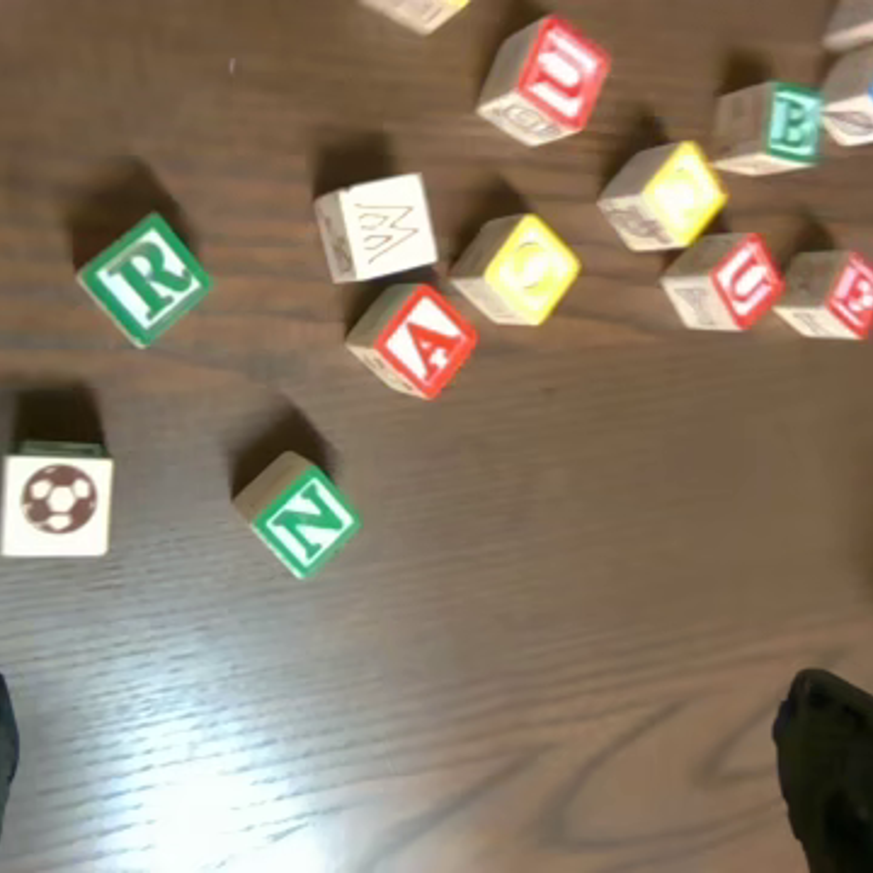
For someone opposite the camera, to bring the green-lettered cube at (144, 280) closer to the red-lettered cube at (413, 338), should I say move it to your right or left?
left
If tape were laid horizontally from the left edge of the picture, which would it reach using less tape, the yellow cube at (515, 270) or the green-lettered cube at (144, 280)?
the green-lettered cube
